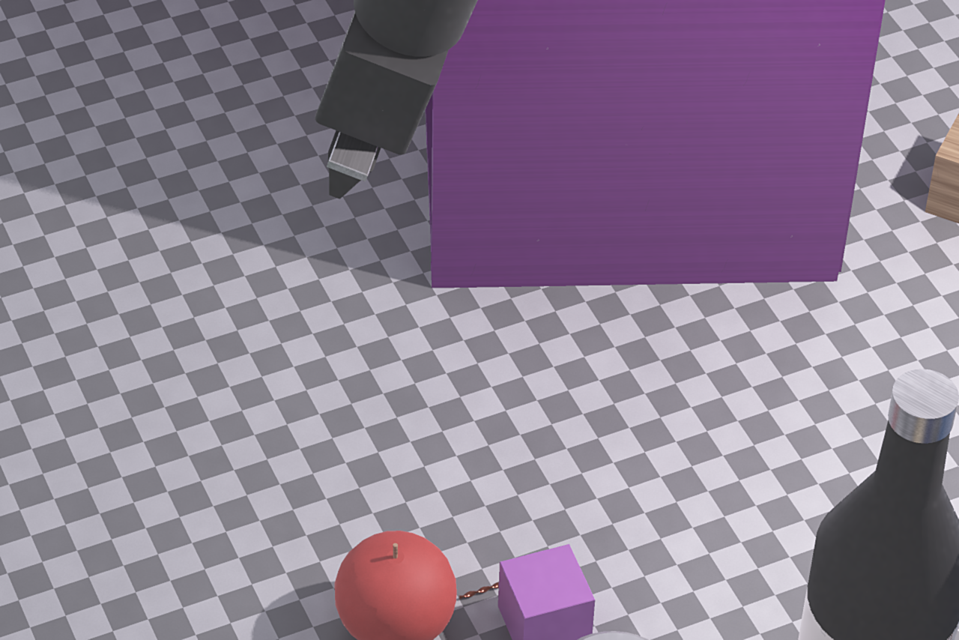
1. distance from the spot at pixel column 497, row 48 to the cube at column 545, row 596 (feet)? Tell me briefly.
Straight line: 1.0ft.
2. what's the real distance the spot at pixel column 706, row 629 to the spot at pixel column 849, row 39
In feet, please. Tell me briefly.
About 1.1ft.
3. Which is the far one, the cube at column 545, row 596 or the spot at pixel column 380, row 162? Tell me briefly.
Looks like the spot at pixel column 380, row 162.
4. The spot at pixel column 882, row 58 is how far from the camera (feet)? Tell me briefly.
6.2ft from the camera.
